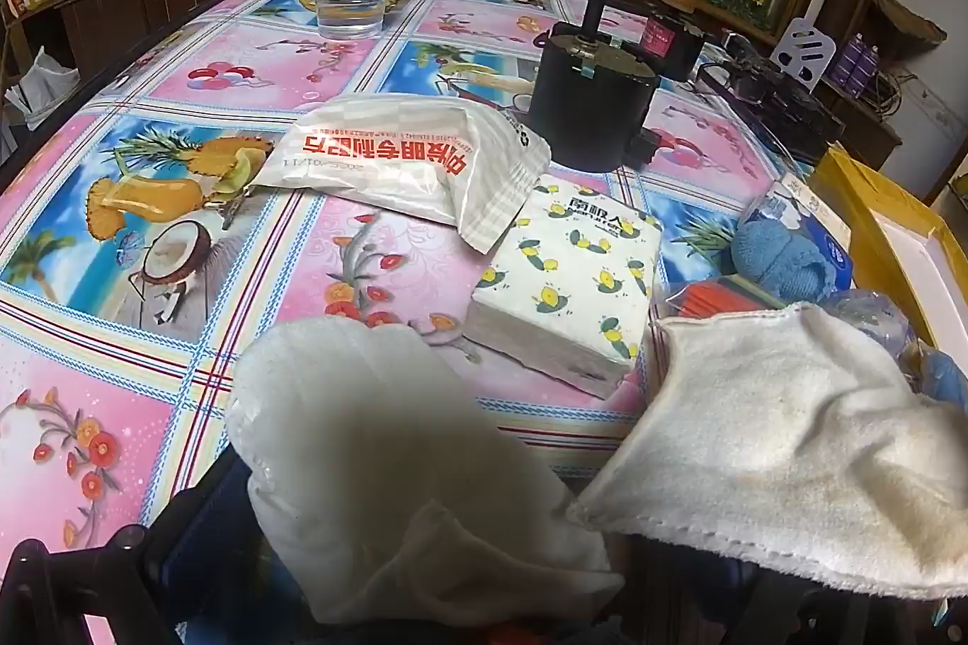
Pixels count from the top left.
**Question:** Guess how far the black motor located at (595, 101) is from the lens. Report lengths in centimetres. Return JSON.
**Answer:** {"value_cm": 17.4}

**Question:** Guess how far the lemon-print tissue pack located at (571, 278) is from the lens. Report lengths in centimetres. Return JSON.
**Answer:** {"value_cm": 12.9}

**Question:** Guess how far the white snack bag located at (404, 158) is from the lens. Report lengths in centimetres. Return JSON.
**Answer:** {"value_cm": 16.5}

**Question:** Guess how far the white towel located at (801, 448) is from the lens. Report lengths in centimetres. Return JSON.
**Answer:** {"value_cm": 7.5}

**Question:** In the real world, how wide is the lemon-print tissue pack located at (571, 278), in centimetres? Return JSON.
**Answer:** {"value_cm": 5.2}

